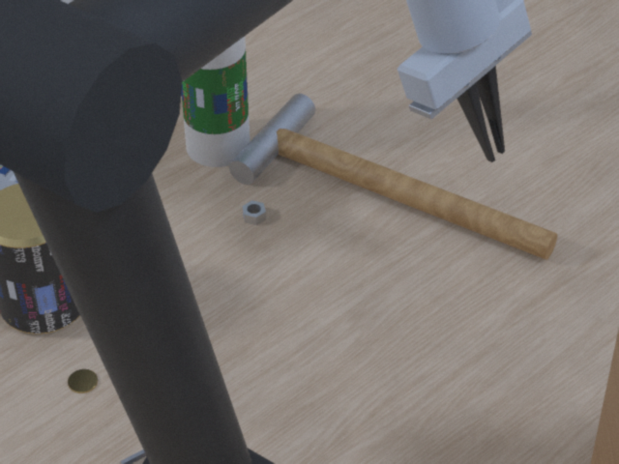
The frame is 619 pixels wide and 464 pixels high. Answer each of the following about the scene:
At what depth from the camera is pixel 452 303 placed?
1262mm

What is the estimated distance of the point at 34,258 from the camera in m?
1.174

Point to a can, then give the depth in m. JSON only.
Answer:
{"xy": [29, 272], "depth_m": 1.183}

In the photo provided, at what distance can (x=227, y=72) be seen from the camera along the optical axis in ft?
4.300

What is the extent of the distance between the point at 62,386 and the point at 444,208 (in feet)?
1.199

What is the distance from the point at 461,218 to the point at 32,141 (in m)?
0.741

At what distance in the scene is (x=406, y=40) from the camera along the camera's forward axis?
4.978ft

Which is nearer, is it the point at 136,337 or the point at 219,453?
the point at 136,337

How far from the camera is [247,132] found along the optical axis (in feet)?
4.530

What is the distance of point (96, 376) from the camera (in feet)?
3.953

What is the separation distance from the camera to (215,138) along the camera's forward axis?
1.359m

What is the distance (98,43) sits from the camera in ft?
2.010

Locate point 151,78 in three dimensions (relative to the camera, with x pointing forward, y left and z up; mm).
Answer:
(632, 67, 65)

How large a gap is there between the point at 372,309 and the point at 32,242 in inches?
11.39

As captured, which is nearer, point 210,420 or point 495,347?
point 210,420

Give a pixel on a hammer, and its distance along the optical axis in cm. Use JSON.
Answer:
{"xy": [380, 180], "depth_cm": 133.8}

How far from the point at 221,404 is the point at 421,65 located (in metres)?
0.326

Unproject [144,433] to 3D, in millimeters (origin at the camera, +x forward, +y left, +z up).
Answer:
(853, 94, -115)

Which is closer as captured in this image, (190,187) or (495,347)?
(495,347)
